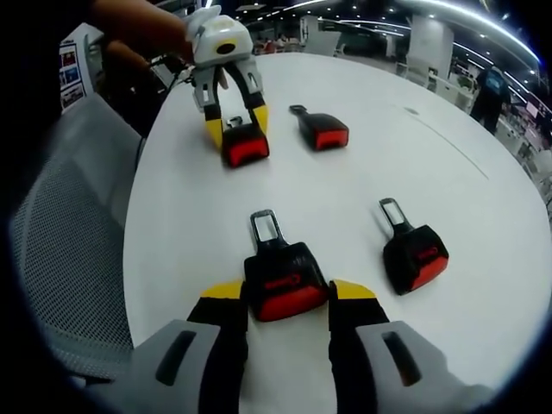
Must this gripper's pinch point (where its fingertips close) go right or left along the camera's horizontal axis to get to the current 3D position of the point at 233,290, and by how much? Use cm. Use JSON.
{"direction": "left", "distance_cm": 3.2}

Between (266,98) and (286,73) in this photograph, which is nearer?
(266,98)

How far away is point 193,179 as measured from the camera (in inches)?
8.60

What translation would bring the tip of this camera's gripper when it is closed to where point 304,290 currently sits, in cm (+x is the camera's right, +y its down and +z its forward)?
(0.9, -1.0, -2.4)

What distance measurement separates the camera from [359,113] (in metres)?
0.31

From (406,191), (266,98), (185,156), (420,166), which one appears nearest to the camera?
(406,191)

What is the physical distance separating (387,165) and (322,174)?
9.5 centimetres

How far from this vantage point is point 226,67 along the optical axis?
206 millimetres

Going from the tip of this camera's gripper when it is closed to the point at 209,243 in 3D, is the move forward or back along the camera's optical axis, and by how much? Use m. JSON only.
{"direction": "forward", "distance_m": 0.034}

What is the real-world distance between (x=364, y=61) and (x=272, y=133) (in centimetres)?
521.1

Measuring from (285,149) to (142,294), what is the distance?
9.67 inches

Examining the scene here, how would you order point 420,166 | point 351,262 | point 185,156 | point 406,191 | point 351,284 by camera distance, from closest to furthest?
point 351,284 → point 351,262 → point 406,191 → point 420,166 → point 185,156

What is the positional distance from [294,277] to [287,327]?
1.73 inches

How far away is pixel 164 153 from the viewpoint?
0.28 meters

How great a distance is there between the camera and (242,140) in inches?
8.00

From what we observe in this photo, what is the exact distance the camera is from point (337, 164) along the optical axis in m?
0.21

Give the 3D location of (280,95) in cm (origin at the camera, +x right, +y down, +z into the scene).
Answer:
(-0.3, -26.7, 39.1)

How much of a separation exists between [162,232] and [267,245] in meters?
0.13

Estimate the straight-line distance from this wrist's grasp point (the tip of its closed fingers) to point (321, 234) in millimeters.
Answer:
57

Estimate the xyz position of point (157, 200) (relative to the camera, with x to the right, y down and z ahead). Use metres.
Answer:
(-0.165, -0.005, 0.202)

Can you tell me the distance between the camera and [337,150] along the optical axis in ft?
0.76

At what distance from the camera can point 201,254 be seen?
153mm

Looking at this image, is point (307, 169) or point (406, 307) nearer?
point (406, 307)

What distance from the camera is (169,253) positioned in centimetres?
15.5

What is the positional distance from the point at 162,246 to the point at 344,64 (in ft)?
3.74

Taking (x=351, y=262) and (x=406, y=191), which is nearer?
(x=351, y=262)

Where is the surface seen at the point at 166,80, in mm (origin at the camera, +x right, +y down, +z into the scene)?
(-685, -737, 736)
